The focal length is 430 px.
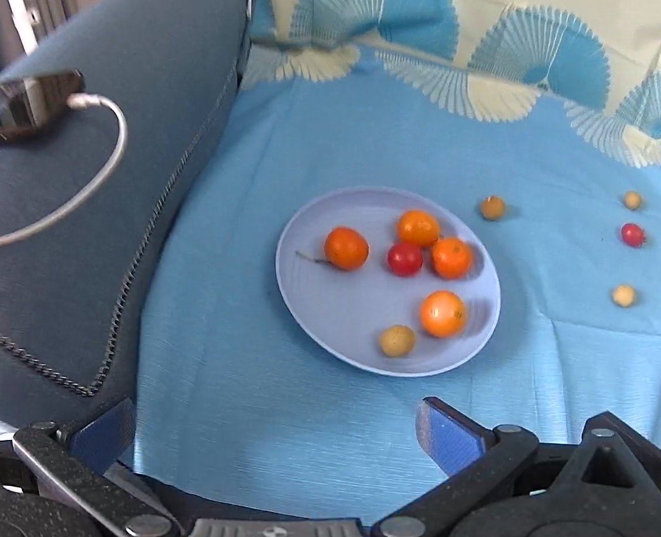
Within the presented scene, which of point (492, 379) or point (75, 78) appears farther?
point (492, 379)

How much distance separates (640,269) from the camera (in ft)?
1.406

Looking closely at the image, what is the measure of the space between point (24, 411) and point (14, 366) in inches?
1.14

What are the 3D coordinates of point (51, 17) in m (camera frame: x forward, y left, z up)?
(0.654, 0.559, 0.548)

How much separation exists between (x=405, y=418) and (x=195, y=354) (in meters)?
0.162

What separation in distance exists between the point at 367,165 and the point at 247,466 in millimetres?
332

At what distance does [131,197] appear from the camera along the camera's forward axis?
302 mm

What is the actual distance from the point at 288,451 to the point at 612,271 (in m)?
0.402

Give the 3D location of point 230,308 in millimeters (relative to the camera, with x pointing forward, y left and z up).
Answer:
(332, 78, -31)

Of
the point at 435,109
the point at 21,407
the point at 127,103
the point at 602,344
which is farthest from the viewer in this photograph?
the point at 435,109

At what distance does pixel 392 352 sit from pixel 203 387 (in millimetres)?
141

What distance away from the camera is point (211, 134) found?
45.4cm

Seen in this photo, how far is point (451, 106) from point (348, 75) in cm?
15.1

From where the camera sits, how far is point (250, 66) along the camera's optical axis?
576 mm

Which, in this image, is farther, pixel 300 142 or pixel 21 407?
pixel 300 142

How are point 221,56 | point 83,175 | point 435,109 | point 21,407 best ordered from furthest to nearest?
point 435,109 → point 221,56 → point 83,175 → point 21,407

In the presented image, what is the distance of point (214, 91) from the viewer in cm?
45.4

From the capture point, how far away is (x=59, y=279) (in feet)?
0.719

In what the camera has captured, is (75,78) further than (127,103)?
No

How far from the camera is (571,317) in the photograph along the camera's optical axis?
0.375 meters

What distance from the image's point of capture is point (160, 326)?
291 mm

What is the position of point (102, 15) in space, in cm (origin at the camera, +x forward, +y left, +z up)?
(34.9, 22.6, 27.1)

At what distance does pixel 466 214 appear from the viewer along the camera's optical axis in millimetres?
445
